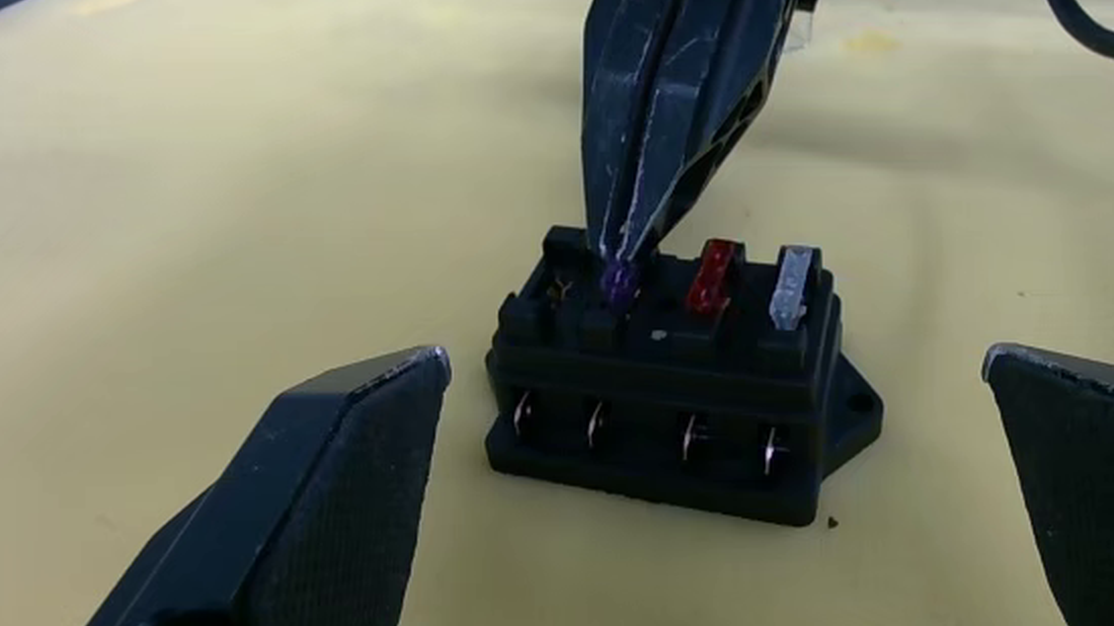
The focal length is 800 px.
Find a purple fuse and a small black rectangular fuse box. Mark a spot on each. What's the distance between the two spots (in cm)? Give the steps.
Purple fuse: pixel (618, 282), depth ≈ 14.3 cm
Small black rectangular fuse box: pixel (722, 414), depth ≈ 13.9 cm
Gap in the image plane ≈ 2.9 cm
Depth gap = 14.3 − 13.9 = 0.4 cm
Distance = √(gap in the image plane² + depth gap²) = √(2.9² + 0.4²) = 2.9 cm
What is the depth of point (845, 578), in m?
0.137
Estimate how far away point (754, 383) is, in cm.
13.5
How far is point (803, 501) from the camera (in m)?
0.140
